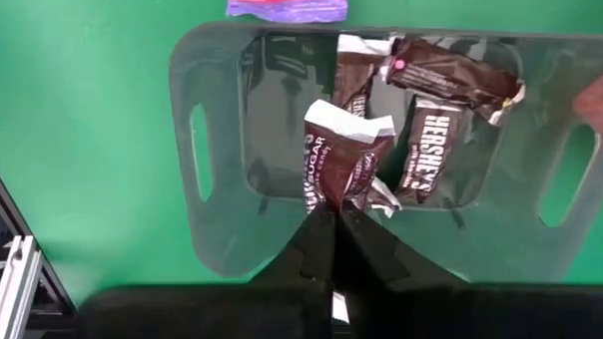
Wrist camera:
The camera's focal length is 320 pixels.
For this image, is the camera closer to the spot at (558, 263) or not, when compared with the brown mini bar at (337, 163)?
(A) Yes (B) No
B
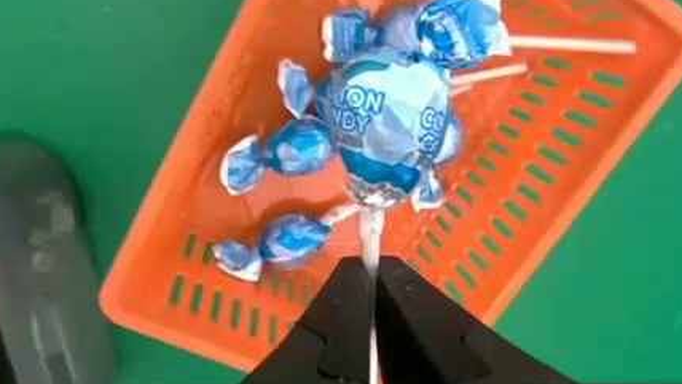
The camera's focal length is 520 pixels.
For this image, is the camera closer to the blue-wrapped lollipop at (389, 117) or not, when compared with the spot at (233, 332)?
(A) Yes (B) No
A
